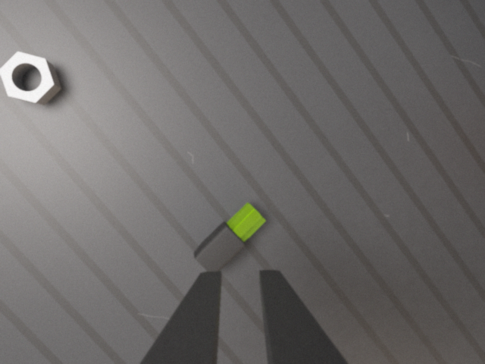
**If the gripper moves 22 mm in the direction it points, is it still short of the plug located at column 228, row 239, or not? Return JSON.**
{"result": true}

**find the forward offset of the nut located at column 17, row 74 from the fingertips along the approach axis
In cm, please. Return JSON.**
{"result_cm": 6.2}

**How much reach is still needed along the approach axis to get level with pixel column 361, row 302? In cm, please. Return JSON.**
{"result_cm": 6.7}

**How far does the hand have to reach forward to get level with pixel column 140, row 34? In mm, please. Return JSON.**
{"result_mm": 79}

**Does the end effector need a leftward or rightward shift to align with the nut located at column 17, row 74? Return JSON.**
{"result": "left"}

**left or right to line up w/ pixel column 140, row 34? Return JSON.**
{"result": "left"}

